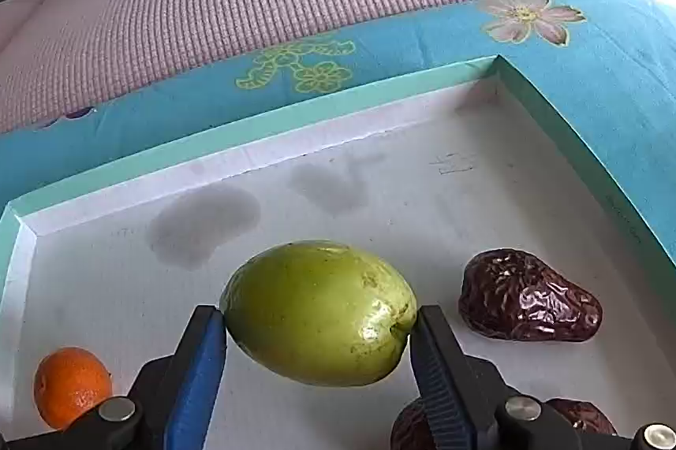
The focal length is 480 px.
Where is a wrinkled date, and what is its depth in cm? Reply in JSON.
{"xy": [514, 297], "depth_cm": 14.9}
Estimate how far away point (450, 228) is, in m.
0.21
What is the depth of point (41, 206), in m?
0.24
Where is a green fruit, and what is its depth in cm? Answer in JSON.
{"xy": [317, 311], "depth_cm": 10.5}
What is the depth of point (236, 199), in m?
0.24
